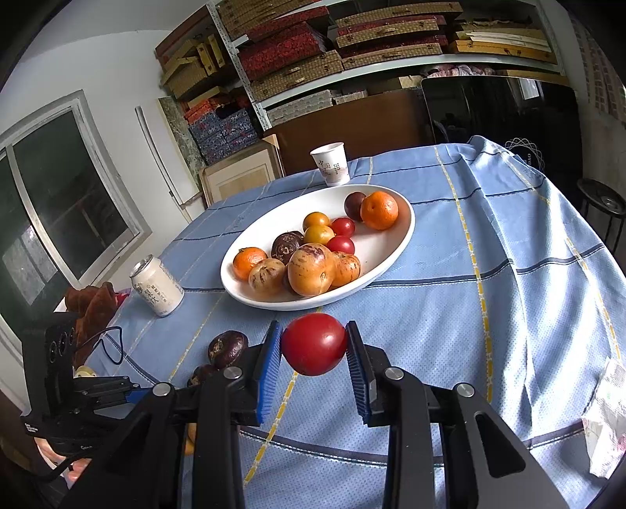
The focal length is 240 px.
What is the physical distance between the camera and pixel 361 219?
322 mm

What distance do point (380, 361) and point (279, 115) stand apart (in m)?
1.49

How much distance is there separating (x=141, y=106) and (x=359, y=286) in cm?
180.8

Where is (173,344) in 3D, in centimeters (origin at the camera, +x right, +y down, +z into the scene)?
(-19.4, 10.6, 27.7)

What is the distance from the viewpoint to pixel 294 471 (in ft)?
0.40

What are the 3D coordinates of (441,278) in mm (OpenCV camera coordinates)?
(125, 11, 215)

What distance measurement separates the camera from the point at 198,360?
0.24 m

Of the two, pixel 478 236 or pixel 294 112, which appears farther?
pixel 294 112

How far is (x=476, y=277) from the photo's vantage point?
0.20m

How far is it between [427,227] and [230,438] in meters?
0.30

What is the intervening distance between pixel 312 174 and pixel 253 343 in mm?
494

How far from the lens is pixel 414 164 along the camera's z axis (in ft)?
1.51

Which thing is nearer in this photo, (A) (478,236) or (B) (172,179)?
(A) (478,236)

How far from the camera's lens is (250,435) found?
6.17 inches

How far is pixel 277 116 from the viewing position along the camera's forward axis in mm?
1226

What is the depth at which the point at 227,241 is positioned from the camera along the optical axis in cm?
47.3

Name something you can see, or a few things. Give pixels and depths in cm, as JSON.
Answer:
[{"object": "red tomato", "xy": [313, 343], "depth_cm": 10.4}]

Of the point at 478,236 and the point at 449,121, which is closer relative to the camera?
the point at 478,236
